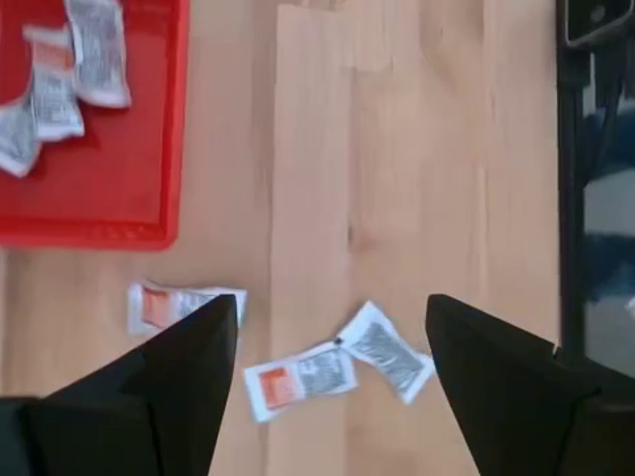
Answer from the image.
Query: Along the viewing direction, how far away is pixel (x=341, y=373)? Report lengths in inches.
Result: 10 in
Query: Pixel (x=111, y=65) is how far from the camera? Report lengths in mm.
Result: 220 mm
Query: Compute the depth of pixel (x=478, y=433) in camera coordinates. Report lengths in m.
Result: 0.08 m
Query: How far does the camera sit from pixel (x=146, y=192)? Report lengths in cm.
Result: 23 cm
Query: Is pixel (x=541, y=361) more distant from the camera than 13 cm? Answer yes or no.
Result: No
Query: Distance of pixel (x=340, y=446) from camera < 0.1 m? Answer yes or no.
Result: No
